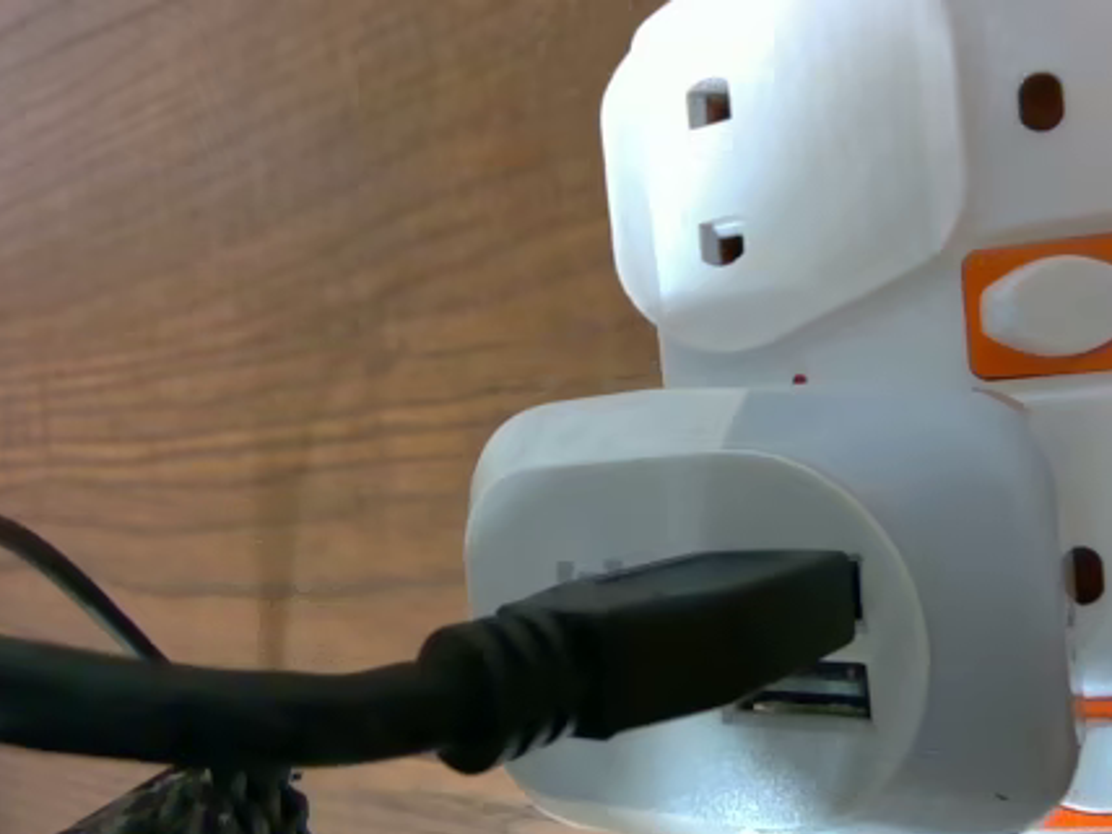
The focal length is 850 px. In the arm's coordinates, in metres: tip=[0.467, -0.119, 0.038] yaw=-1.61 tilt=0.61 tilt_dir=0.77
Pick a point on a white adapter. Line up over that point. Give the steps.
White adapter: at (913, 744)
Where the gripper would land: (681, 773)
Error right in the image: about 0.028 m
Error up in the image: about 0.011 m
Image right, in the arm's axes = (cos(yaw), sin(yaw)) = (cos(-1.61), sin(-1.61)) = (-0.039, -0.999)
Image up, in the arm's axes = (-sin(yaw), cos(yaw)) = (0.999, -0.039)
Move = error right * image right + error up * image up = 0.028 * (-0.039, -0.999) + 0.011 * (0.999, -0.039) = (0.010, -0.028) m
Goal = tip + move = (0.467, -0.119) + (0.010, -0.028) = (0.477, -0.147) m
Distance to move = sqrt(0.010^2 + (-0.028)^2) = 0.030 m
Lined up before the move (within 0.02 m)? 0.030 >= 0.02, so no
